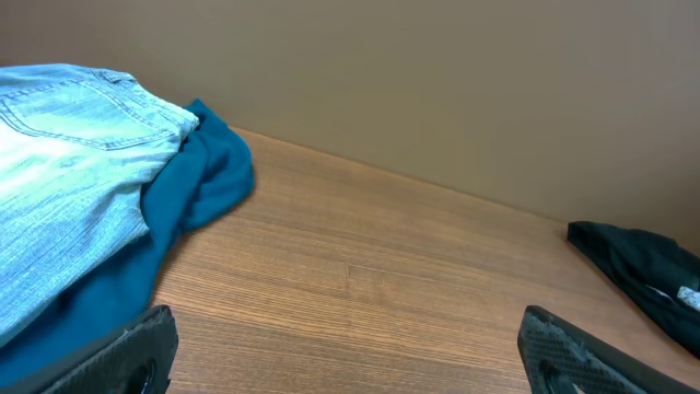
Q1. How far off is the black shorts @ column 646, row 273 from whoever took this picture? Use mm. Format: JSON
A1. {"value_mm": 535}

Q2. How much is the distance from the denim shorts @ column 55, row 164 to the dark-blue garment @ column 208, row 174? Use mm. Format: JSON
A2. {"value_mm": 145}

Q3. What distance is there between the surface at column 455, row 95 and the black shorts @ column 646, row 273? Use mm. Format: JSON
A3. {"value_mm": 399}

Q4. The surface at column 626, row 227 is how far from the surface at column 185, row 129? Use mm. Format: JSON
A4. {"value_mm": 855}

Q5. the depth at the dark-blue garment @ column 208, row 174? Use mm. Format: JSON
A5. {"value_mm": 410}

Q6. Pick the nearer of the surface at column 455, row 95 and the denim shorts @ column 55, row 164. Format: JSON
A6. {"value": "denim shorts @ column 55, row 164"}

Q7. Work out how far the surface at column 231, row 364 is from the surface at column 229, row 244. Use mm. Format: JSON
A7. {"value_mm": 130}

